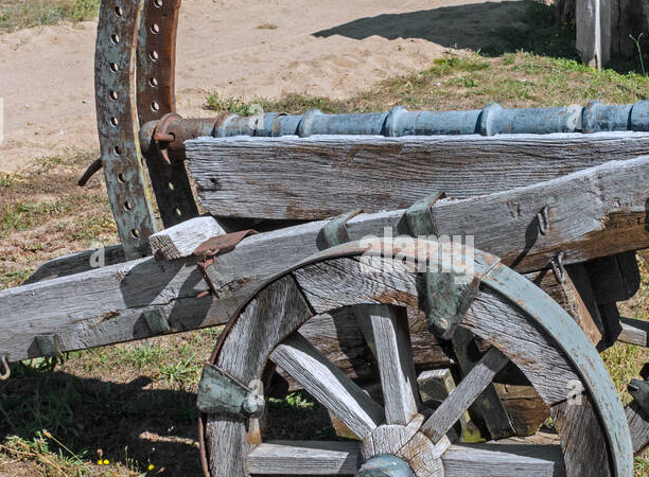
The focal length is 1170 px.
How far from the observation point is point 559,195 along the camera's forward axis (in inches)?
120

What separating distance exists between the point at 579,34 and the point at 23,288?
22.9 feet

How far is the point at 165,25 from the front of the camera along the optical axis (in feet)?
12.5

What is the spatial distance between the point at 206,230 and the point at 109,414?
135 centimetres

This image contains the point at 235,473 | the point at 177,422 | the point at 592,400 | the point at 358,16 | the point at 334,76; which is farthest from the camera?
the point at 358,16

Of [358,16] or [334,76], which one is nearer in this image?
[334,76]

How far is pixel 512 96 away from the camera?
8.80m

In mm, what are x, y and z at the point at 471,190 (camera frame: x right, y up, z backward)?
(421, 138, -3342)

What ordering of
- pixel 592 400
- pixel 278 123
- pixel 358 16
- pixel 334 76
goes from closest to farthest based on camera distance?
pixel 592 400
pixel 278 123
pixel 334 76
pixel 358 16

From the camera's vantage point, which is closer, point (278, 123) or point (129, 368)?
point (278, 123)

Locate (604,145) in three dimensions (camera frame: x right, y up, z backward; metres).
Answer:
(0.76, 0.25, -3.14)

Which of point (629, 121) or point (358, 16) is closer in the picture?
point (629, 121)

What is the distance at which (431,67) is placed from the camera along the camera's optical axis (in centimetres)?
1005

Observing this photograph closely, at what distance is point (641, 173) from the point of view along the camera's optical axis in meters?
2.94

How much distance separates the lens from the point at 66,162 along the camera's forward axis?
8079 mm

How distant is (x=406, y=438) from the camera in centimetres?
291

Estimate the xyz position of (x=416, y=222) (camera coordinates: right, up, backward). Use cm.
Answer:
(25, 4, -317)

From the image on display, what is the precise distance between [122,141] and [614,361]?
212 cm

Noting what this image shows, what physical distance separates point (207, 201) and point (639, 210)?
4.59ft

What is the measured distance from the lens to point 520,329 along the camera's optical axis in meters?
2.73

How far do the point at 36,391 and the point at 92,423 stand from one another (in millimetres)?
311

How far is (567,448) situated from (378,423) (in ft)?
1.73

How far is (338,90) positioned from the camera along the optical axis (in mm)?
9541
